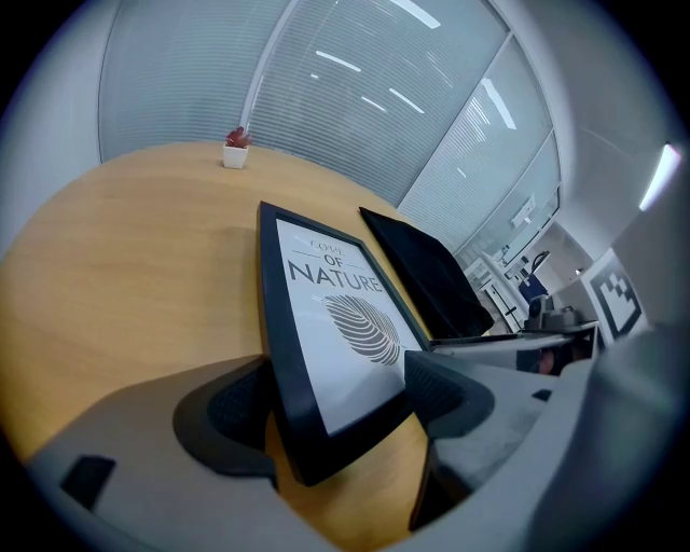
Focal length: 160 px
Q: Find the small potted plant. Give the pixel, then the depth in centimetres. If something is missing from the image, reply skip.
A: (235, 151), 24.6 cm
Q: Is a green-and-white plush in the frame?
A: no
